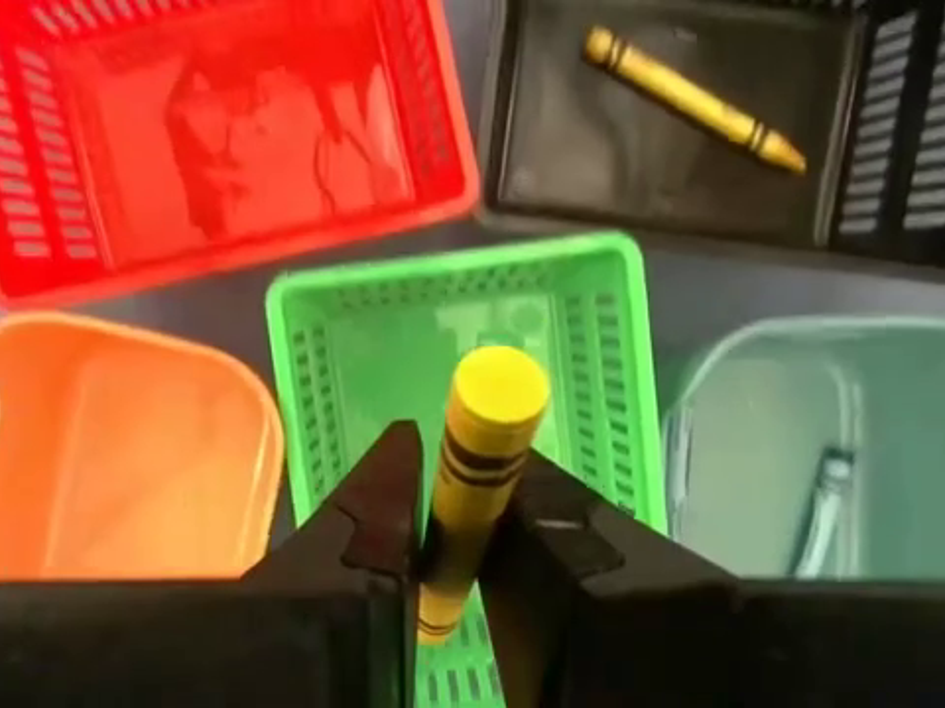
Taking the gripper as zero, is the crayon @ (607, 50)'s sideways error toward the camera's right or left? right
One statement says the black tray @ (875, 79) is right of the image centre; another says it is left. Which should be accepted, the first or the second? the first
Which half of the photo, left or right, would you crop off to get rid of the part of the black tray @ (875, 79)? right
